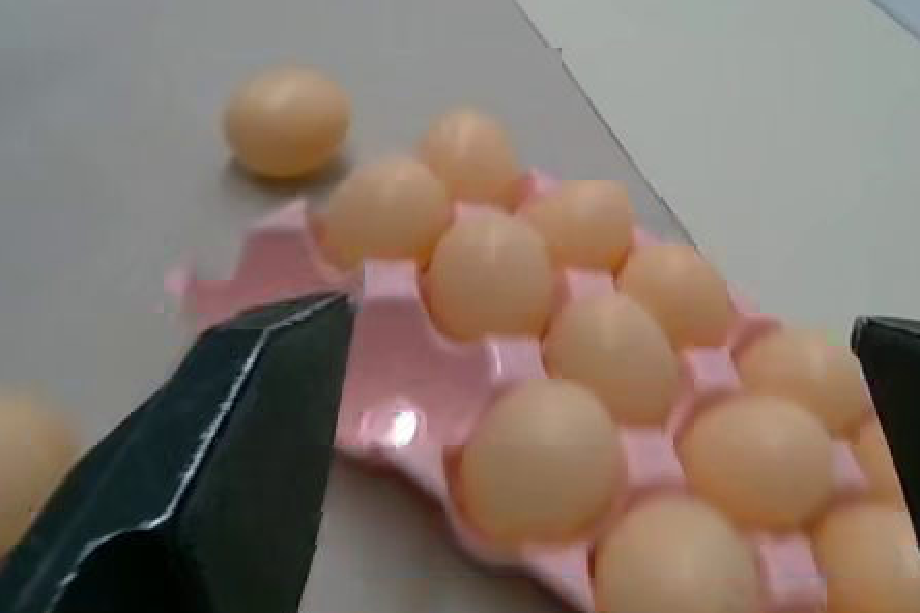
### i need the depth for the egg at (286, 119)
Approximately 28.6 centimetres.

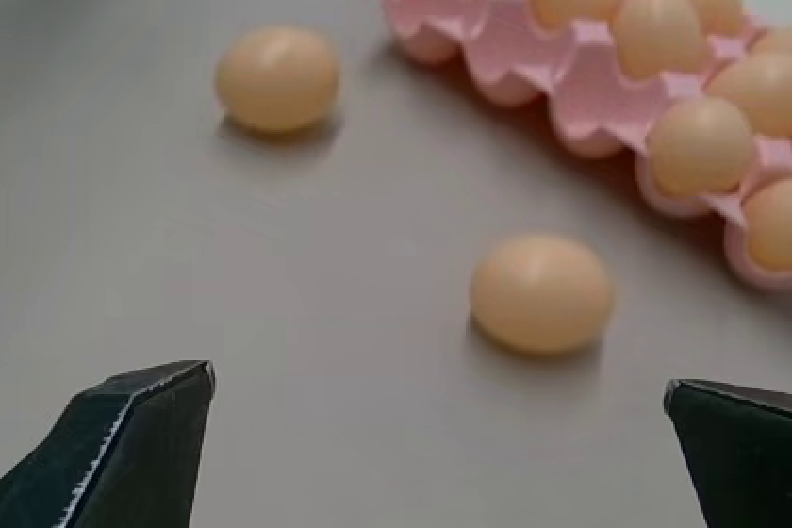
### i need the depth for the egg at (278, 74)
Approximately 27.3 centimetres.

